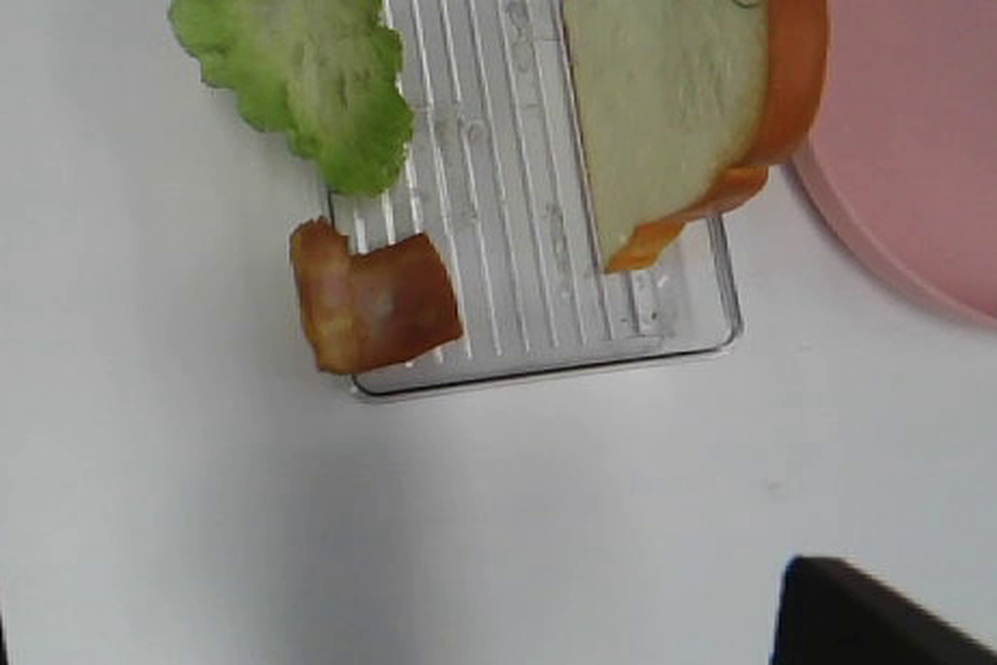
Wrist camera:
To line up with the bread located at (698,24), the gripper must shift right.
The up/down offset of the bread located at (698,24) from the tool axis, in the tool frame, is 5 cm up.
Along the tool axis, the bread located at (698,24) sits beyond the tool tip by 22 cm.
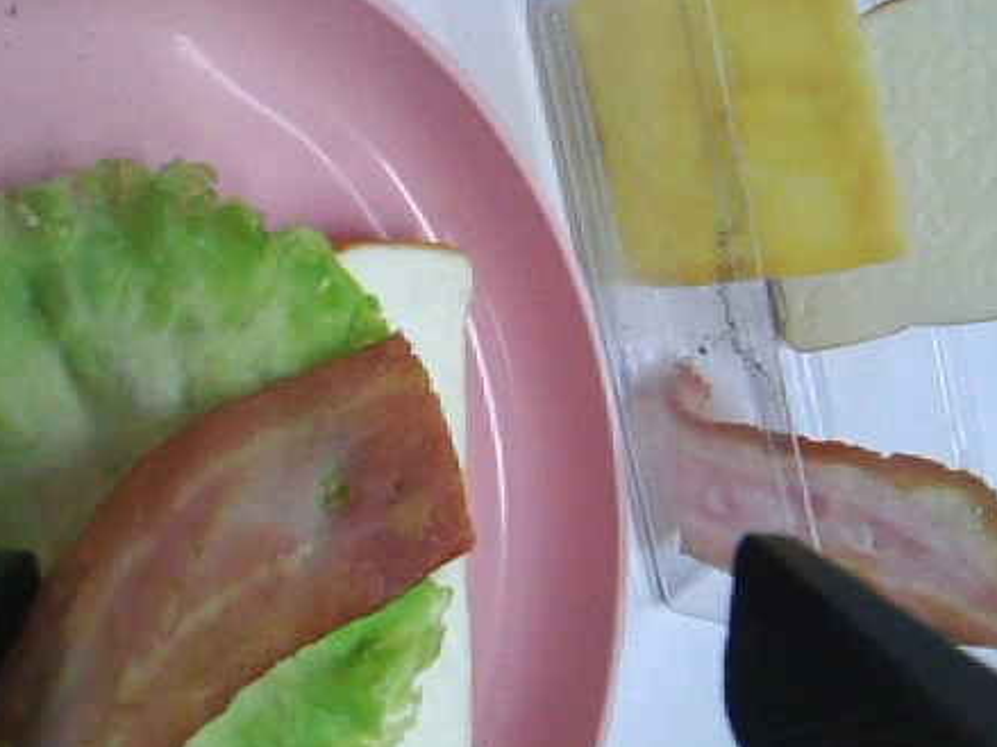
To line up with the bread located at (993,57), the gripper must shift right.
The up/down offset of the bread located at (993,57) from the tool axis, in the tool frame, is 3 cm up.
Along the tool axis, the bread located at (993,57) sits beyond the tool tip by 23 cm.
